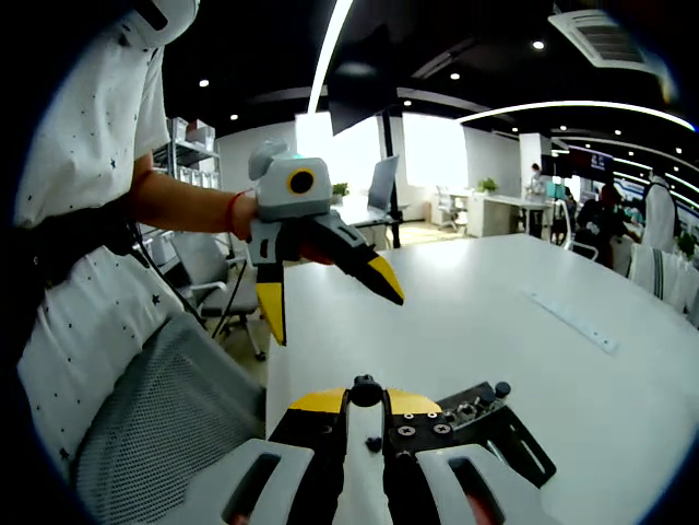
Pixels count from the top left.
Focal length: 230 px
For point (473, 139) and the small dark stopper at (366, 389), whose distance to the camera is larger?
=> Looks like point (473, 139).
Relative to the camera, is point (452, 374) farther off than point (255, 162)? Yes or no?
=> Yes
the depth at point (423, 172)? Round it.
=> Roughly 4.6 m from the viewpoint.
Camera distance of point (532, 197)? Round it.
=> 3.2 m or so.
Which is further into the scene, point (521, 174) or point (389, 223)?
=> It would be point (521, 174).
